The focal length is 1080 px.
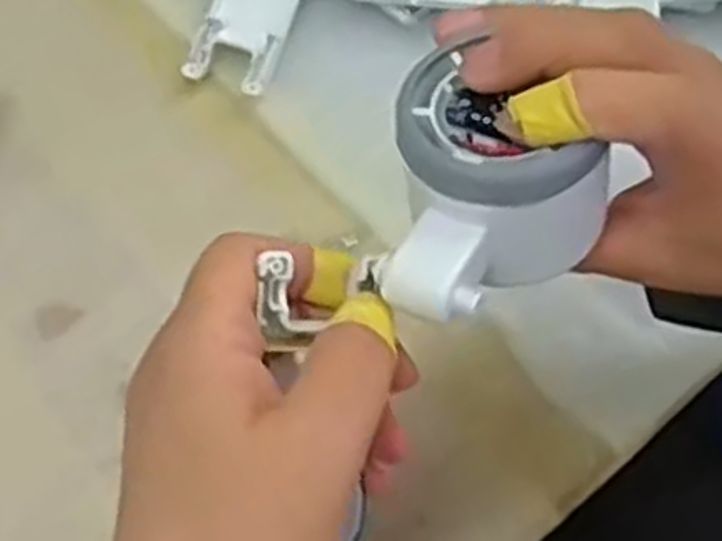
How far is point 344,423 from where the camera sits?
26.7 centimetres

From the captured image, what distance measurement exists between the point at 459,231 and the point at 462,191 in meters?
0.012

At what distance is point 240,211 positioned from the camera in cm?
47.5

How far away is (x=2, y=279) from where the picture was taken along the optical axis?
458mm

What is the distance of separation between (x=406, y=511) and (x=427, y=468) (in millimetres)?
19

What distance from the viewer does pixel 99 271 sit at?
0.461 metres

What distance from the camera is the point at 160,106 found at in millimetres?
496

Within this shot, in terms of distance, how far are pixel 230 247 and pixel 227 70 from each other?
0.224m

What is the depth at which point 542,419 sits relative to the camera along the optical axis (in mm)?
444

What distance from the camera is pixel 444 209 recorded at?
299 millimetres

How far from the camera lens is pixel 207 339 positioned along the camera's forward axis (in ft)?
0.902

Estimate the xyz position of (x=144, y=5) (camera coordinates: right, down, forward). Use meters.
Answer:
(-0.106, -0.129, 0.516)

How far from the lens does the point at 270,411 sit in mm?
266

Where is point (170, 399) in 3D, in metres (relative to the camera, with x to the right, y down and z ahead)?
(-0.047, 0.032, 0.269)

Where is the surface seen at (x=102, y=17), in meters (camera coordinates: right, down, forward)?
(-0.126, -0.123, 0.513)
